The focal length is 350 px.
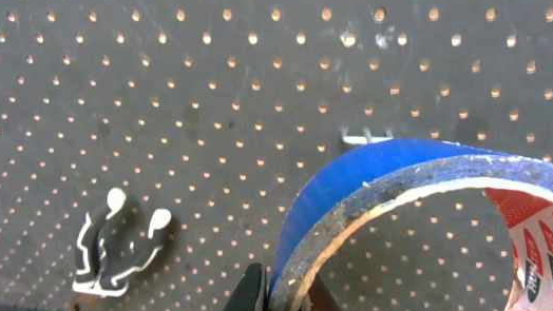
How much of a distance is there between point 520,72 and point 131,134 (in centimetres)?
24.1

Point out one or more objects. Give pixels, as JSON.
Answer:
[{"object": "metal hook", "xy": [367, 137]}]

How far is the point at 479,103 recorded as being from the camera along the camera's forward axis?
0.198 meters

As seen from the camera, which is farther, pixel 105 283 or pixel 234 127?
pixel 105 283

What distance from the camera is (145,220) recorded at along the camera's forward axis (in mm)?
275

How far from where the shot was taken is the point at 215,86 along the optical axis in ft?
0.707

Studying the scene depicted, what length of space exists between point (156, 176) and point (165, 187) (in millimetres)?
10

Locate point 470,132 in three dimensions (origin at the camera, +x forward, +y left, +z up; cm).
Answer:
(20.6, -11.6, 1.4)

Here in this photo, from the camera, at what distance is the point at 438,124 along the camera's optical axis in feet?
0.679

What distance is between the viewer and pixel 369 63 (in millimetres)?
198

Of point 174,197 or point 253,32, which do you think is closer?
point 253,32

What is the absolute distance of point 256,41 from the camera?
0.201 metres

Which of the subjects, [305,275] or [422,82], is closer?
[305,275]

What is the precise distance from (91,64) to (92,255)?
0.152 metres

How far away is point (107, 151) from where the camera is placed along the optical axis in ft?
0.807

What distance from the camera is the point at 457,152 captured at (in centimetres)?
7.3

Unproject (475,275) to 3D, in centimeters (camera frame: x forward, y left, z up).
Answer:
(25.0, -14.7, -8.9)
